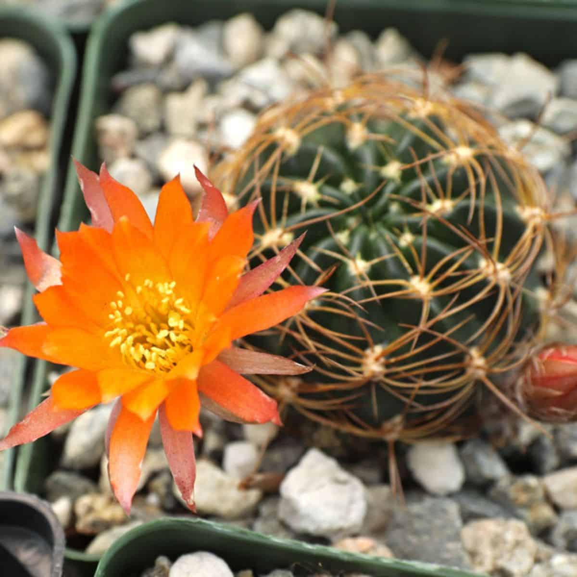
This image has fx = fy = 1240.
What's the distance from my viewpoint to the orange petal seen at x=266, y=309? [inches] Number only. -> 6.4
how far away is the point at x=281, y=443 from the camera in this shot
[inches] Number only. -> 8.7
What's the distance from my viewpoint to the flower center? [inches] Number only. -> 6.9
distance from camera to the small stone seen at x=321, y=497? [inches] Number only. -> 8.1
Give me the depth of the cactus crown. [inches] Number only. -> 7.4
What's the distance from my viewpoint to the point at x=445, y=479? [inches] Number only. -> 8.5
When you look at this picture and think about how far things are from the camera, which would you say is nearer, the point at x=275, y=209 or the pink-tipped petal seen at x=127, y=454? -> pink-tipped petal seen at x=127, y=454
